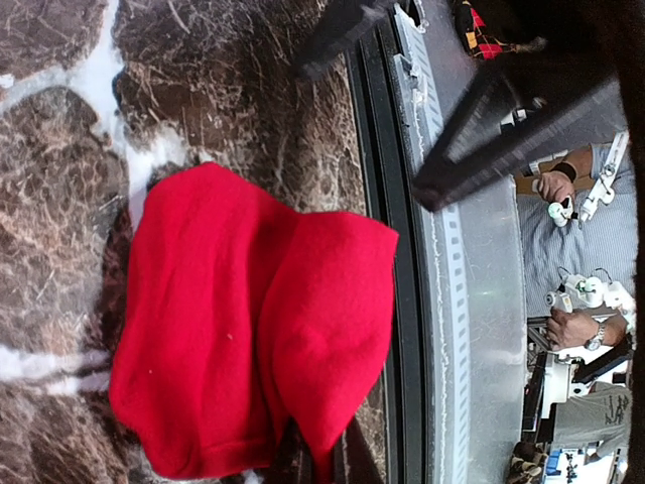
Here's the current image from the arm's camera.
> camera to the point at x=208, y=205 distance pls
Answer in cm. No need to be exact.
8 centimetres
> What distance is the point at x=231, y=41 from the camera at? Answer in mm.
99 millimetres
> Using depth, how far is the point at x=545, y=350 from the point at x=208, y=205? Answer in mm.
929 millimetres
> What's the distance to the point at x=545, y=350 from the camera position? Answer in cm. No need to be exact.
72 centimetres
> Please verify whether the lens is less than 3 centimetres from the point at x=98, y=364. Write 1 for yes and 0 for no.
0
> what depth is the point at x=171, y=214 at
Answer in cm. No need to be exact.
7 centimetres
